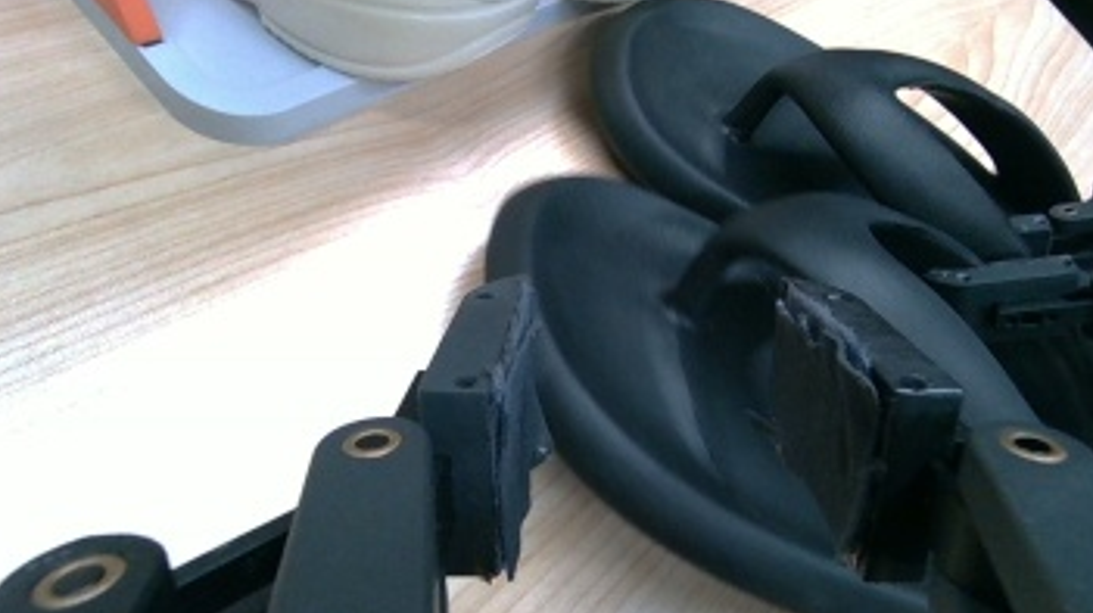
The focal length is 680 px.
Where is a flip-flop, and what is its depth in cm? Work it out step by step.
Position in the image: (655, 387)
Edges: (675, 548), (812, 197)
Apparent size = sqrt((812 - 675)^2 + (548 - 197)^2) = 377 px
True size ≈ 9.7 cm
Depth = focal length * true size / apparent size = 680 * 9.7 / 377 = 17.5 cm
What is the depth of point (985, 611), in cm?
6.9
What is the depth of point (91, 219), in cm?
16.0
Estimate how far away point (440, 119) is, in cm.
21.3
